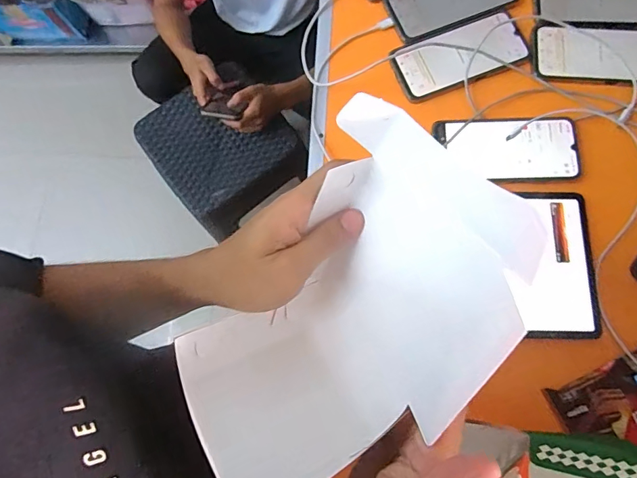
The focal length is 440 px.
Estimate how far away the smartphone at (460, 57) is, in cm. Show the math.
Edge pixels: (399, 81), (521, 35)
Physical span across the line of sight ≈ 16.5 cm
Span in the image = √((521 − 399)² + (81 − 35)²) = 130 px
Depth = focal length × physical span / span in the image = 440 × 16.5 / 130 = 55.8 cm
